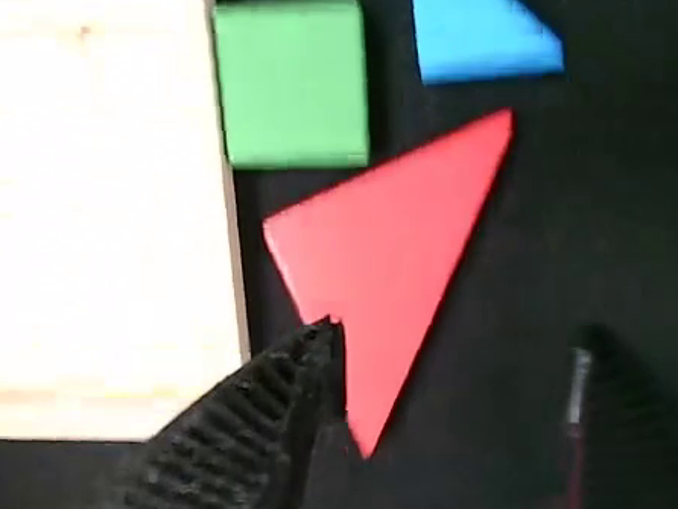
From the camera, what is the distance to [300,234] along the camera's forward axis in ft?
0.602

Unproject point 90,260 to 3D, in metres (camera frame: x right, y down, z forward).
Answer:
(-0.068, 0.002, 0.194)

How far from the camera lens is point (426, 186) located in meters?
0.175

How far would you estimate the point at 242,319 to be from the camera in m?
0.191

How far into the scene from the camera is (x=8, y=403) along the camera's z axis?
20.8 centimetres

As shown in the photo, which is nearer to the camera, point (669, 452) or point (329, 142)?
point (669, 452)

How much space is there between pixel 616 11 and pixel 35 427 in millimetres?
193

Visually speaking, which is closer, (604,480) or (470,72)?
(604,480)

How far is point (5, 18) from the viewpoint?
0.179 m

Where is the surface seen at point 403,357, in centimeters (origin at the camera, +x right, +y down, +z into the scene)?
(1.8, 2.8, 18.8)

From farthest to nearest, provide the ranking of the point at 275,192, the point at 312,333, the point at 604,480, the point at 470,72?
the point at 275,192
the point at 470,72
the point at 312,333
the point at 604,480

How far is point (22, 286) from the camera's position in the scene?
0.654ft

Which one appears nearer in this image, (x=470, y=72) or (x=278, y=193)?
(x=470, y=72)

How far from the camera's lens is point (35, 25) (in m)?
0.178

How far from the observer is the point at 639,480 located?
89 millimetres

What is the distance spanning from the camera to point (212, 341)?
0.631ft

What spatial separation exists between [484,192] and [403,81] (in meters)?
0.035

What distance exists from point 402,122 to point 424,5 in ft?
0.097

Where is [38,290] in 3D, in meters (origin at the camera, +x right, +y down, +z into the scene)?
(-0.083, 0.010, 0.199)

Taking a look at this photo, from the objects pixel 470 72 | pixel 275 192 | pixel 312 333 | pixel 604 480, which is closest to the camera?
pixel 604 480

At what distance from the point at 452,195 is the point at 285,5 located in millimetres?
61
